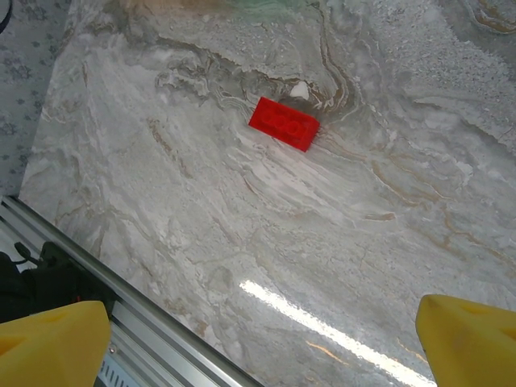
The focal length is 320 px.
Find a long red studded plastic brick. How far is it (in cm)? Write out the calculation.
Pixel: (289, 125)
Edge pixels: (255, 109), (314, 137)
Size in the image = sqrt((314 - 255)^2 + (137 - 109)^2) = 65 px
Real size: about 6.6 cm
Distance = focal length * real size / size in the image = 320 * 6.6 / 65 = 32.5 cm
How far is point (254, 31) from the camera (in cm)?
35.9
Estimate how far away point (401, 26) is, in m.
0.277
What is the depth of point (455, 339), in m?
0.077
